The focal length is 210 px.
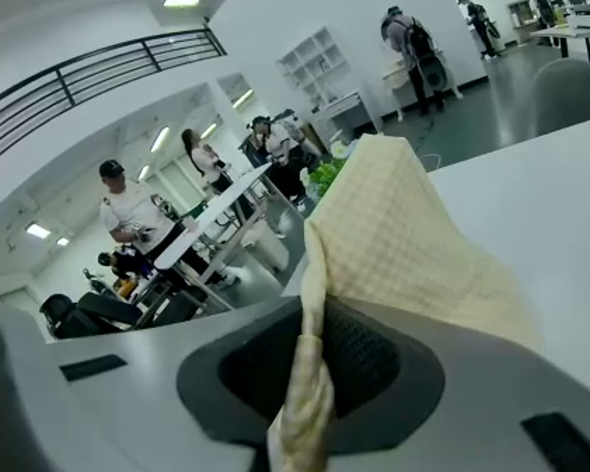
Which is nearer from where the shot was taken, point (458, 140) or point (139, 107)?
point (458, 140)

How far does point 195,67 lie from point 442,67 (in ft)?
13.059

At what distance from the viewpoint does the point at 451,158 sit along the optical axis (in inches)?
57.82

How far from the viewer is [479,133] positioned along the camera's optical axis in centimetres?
139.3

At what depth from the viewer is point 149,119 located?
3056 millimetres

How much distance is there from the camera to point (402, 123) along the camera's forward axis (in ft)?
8.387

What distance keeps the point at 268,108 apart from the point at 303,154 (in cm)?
197.7

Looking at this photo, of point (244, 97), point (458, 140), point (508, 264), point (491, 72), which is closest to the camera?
point (508, 264)

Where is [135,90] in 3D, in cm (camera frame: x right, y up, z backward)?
(-243.4, 198.2, -228.0)

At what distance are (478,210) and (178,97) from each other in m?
4.238

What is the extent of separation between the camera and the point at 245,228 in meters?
1.814

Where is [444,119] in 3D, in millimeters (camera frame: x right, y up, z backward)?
(1819, 1359, -1927)

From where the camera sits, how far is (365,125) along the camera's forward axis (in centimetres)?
337.7

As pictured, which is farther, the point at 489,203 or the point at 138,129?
the point at 138,129

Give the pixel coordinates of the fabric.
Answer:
[395, 238]

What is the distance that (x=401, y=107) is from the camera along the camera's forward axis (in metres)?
2.723

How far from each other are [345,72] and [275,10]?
1682 millimetres

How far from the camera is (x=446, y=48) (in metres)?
1.817
